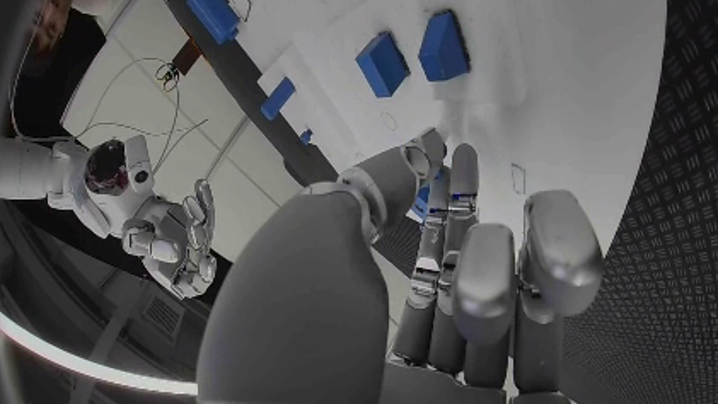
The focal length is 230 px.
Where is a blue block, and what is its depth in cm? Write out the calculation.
Position in the image: (381, 60)
Edges: (370, 41), (396, 88)
Size in the image = √((396 - 370)² + (88 - 41)²) = 54 px
Real size ≈ 2.2 cm
Distance from the camera = focal length × real size / size in the image = 230 × 2.2 / 54 = 9.4 cm
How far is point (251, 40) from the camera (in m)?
0.217
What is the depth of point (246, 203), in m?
2.064
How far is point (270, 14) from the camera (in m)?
0.155
